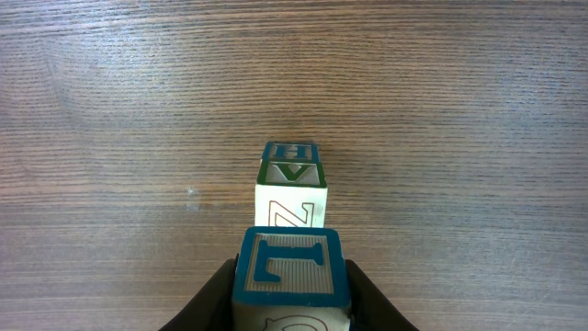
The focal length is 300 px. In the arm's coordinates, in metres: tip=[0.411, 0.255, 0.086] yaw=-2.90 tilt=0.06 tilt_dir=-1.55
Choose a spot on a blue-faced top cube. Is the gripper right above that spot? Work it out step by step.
Blue-faced top cube: pixel (297, 152)
Spot straight below the gripper: (290, 218)
Error right in the picture ~ 0.004 m
Error up in the picture ~ 0.017 m
Picture right, in the arm's axes = (cos(yaw), sin(yaw)) = (cos(-2.90), sin(-2.90)) = (-0.971, -0.239)
Picture up, in the arm's axes = (-sin(yaw), cos(yaw)) = (0.239, -0.971)
Move = error right * picture right + error up * picture up = 0.004 * (-0.971, -0.239) + 0.017 * (0.239, -0.971) = (0.000, -0.017) m
New position = tip + move = (0.411, 0.255) + (0.000, -0.017) = (0.411, 0.238) m
Distance to move = sqrt(0.000**2 + (-0.017)**2) = 0.017 m
Lined up (within 0.02 m)? 0.017 < 0.02, so yes
